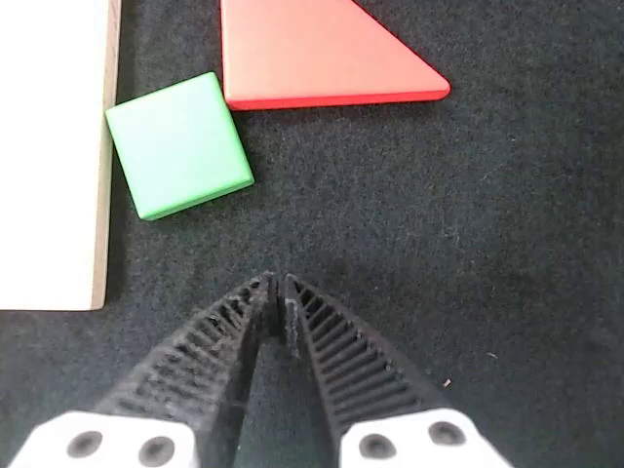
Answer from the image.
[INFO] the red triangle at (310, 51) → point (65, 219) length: 4 in
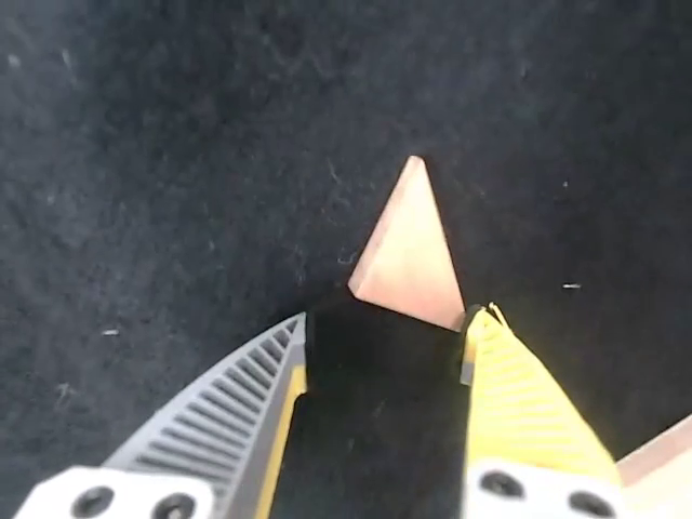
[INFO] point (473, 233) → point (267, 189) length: 2 in
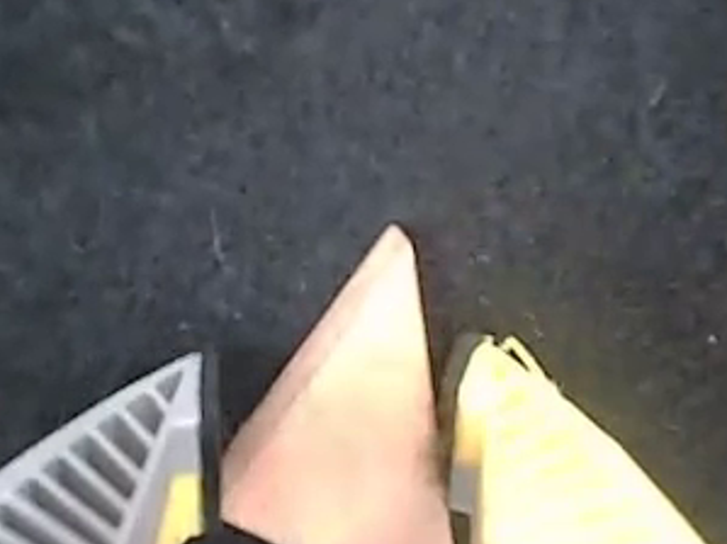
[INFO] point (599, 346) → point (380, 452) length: 1 in
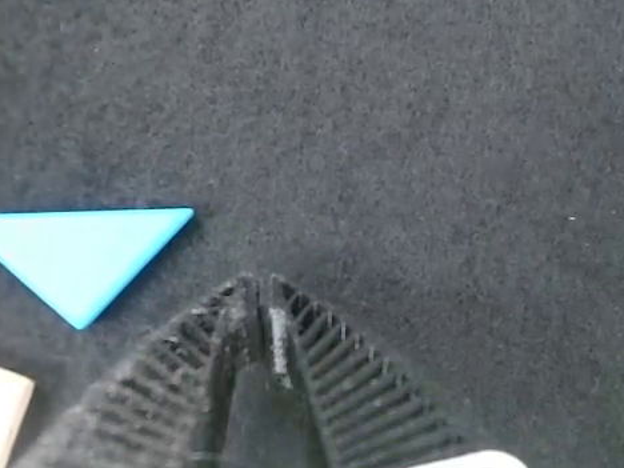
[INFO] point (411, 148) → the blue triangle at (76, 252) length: 3 in
